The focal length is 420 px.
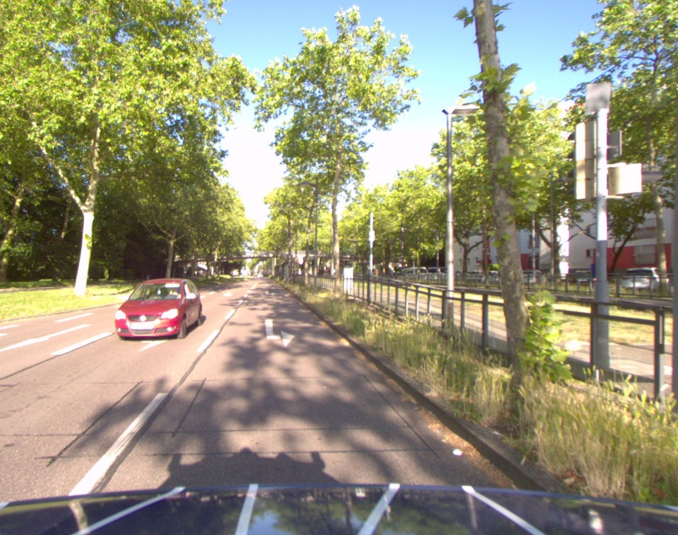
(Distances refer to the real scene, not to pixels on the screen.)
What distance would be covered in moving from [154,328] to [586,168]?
324 inches

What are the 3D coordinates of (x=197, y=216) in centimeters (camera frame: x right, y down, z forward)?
(-1541, -540, 4209)

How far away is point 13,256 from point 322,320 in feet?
101

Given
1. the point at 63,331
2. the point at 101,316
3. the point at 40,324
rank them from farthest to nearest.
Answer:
the point at 101,316, the point at 40,324, the point at 63,331

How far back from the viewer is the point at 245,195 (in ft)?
251

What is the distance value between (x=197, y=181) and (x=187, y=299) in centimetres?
1337

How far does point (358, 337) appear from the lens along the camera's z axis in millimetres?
9310

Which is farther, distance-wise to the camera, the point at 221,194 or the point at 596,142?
the point at 221,194

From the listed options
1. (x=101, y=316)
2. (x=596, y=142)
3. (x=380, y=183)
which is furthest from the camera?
(x=380, y=183)

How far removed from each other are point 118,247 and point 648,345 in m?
55.8

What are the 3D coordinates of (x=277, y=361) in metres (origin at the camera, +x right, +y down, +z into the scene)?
(-1.25, 1.76, 7.72)

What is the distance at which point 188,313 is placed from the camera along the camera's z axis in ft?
32.9

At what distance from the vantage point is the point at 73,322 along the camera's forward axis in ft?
43.6

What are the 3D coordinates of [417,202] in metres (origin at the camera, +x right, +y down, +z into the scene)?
(6.93, -6.40, 44.01)

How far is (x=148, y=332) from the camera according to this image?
868 centimetres

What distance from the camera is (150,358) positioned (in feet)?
25.6

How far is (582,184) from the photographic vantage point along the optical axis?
661 cm

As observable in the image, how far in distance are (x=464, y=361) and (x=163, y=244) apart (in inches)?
2408

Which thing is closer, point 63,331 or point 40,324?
point 63,331

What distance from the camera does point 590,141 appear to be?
6.55 m

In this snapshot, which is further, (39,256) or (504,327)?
(39,256)

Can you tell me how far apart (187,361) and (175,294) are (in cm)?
369

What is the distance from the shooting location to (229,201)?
37.3 meters
